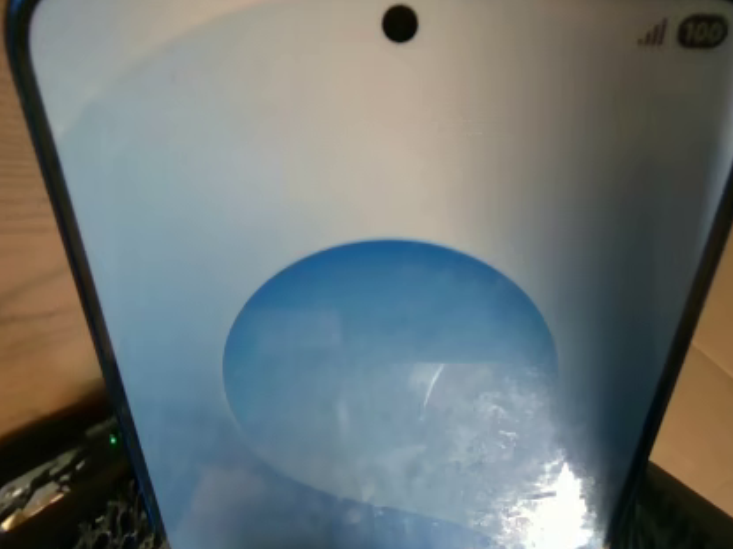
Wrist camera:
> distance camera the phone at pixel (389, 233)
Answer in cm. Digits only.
6.7
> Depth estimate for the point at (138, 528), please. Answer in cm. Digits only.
8.7
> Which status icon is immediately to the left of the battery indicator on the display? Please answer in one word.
Signal
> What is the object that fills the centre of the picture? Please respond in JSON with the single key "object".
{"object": "phone"}
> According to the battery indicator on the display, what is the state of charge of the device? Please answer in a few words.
Fully charged
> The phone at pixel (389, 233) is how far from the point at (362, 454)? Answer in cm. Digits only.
3.4
